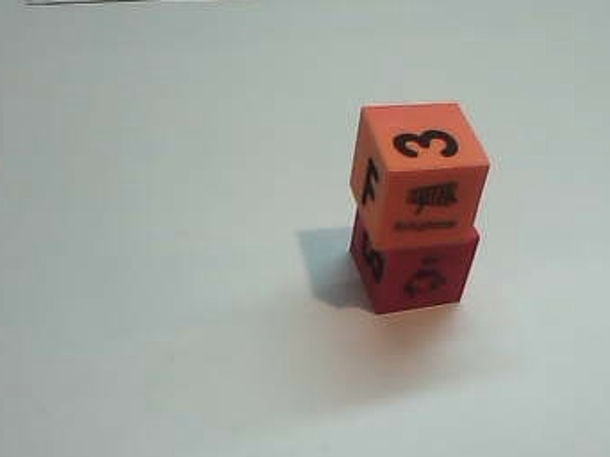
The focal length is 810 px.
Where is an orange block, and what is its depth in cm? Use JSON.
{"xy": [420, 168], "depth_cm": 36.5}
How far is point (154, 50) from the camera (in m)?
0.58
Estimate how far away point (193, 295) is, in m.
0.42
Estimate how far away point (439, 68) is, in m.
0.62
